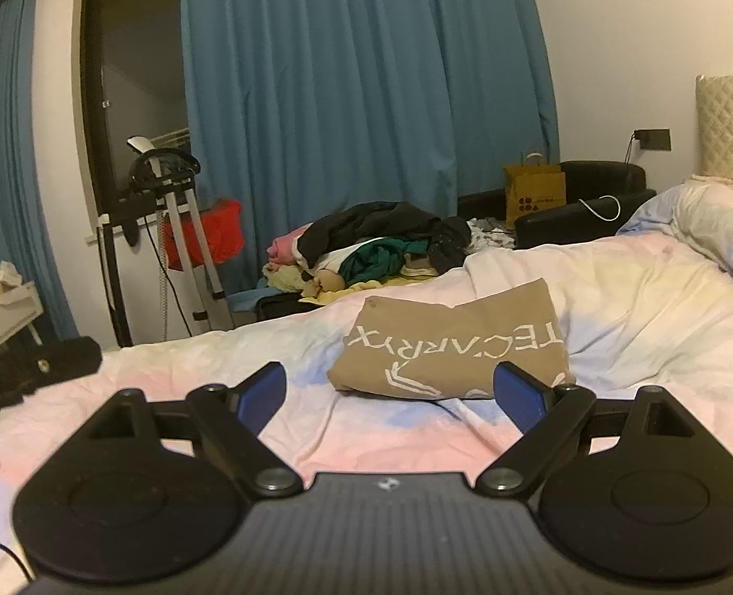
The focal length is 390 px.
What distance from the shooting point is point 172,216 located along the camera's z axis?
1021 millimetres

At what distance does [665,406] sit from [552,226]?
1147 mm

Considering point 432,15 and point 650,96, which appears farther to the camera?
point 432,15

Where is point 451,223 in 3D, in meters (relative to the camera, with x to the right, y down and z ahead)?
(0.296, -0.260, 1.318)

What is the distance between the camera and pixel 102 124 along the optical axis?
1.44 m

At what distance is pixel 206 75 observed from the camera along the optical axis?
1304 mm

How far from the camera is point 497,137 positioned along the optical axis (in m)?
1.65

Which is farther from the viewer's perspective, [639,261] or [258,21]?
[258,21]

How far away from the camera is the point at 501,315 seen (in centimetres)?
47.1

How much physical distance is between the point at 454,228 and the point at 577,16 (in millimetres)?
1215

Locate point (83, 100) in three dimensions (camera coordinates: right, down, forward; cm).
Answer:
(-142.0, -93.3, 133.6)

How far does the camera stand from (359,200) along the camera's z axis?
1617 millimetres

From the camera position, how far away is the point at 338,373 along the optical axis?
440mm

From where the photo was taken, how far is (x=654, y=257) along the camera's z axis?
58.7 centimetres

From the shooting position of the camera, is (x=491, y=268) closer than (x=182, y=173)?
Yes

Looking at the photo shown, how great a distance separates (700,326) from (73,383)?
984mm

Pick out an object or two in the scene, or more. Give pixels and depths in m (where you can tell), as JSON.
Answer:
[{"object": "brown paper bag", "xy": [535, 195], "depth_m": 1.470}, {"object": "black chair", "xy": [593, 198]}]

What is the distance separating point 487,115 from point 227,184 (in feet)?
3.96
